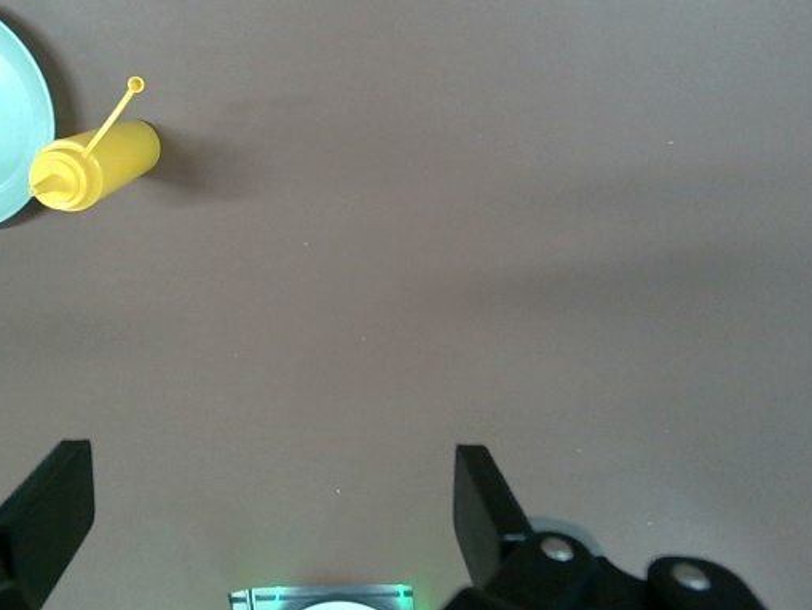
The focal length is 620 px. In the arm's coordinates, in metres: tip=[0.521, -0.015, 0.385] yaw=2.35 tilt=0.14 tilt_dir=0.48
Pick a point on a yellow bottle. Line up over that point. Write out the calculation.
Yellow bottle: at (83, 166)
Going straight down, the gripper lands at: (320, 193)
Offset right in the picture ≈ -0.146 m
Offset up in the picture ≈ 0.044 m
Picture right, in the arm's axes = (cos(yaw), sin(yaw)) = (cos(2.35), sin(2.35)) = (-0.703, 0.711)
Picture up, in the arm's axes = (-sin(yaw), cos(yaw)) = (-0.711, -0.703)
Move = offset right × picture right + offset up × picture up = -0.146 × (-0.703, 0.711) + 0.044 × (-0.711, -0.703) = (0.071, -0.135) m
Target = tip + move = (0.521, -0.015) + (0.071, -0.135) = (0.592, -0.150) m
Distance to move = √(0.071² + (-0.135)²) = 0.153 m
Lined up before moving (within 0.02 m)? 0.153 ≥ 0.02, so no
